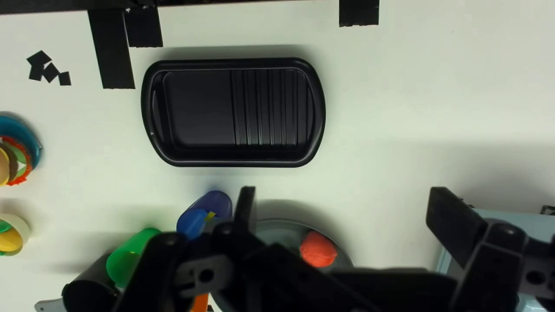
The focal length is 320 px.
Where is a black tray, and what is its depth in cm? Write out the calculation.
Position in the image: (234, 111)
Edge pixels: (142, 112), (324, 112)
Apparent size = 324 - 142 = 182 px
True size ~ 25.7 cm
Depth = focal length * true size / apparent size = 320 * 25.7 / 182 = 45.2 cm
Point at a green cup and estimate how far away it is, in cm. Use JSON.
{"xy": [122, 261], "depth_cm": 50.0}
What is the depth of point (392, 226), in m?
0.52
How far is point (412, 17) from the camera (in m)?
0.41
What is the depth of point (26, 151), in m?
0.50
